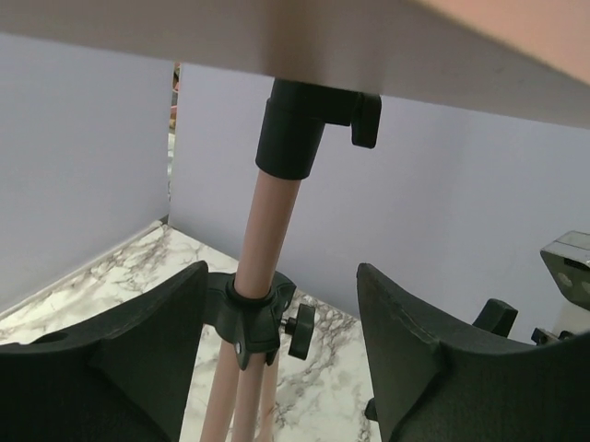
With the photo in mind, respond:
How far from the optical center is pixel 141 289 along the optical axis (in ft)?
1.949

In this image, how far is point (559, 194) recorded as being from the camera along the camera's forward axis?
49.1cm

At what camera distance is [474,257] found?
570mm

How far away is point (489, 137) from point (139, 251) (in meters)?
0.610

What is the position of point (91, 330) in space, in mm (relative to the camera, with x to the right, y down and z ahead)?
(-46, 23, 80)

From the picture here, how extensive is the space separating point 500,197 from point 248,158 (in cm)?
41.7

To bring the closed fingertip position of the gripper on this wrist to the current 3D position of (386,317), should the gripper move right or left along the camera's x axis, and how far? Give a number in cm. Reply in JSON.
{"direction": "right", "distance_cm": 3.1}

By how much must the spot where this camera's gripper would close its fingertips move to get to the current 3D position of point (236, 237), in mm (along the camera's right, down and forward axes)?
(-121, 5, 600)

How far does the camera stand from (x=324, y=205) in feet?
2.091

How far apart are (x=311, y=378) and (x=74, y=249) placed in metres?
0.432

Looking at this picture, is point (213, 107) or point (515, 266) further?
point (213, 107)

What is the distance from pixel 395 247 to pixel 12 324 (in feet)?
1.893

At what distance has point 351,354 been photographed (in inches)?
23.39

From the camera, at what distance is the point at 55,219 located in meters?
0.533

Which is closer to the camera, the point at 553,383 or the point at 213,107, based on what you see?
the point at 553,383

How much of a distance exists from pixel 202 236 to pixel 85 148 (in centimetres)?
30.7

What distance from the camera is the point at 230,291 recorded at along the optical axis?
18.8 cm

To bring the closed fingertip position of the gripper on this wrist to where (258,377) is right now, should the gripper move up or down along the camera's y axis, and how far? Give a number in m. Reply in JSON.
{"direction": "down", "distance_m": 0.061}

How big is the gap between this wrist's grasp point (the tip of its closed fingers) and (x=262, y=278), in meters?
0.036

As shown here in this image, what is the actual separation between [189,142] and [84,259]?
0.283 metres

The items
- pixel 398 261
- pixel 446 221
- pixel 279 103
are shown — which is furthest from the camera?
pixel 398 261

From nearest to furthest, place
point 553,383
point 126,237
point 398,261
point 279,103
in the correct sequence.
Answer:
point 553,383, point 279,103, point 398,261, point 126,237

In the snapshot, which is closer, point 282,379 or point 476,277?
point 282,379

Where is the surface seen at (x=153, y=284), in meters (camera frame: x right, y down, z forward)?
(-0.245, 0.101, 0.609)

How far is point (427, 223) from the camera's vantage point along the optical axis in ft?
1.893

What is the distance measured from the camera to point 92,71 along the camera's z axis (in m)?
0.497

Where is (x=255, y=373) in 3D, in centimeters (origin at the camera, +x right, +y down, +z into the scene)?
(-2.2, 7.7, 18.6)
